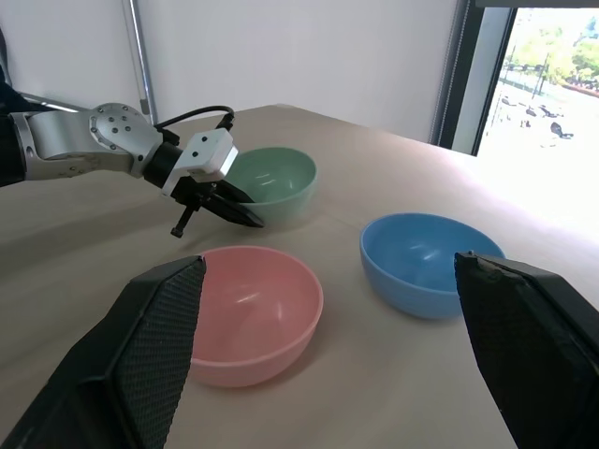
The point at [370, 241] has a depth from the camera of 36.0 cm.
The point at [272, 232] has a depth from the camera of 44.5 cm.
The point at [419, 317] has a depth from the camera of 33.1 cm.
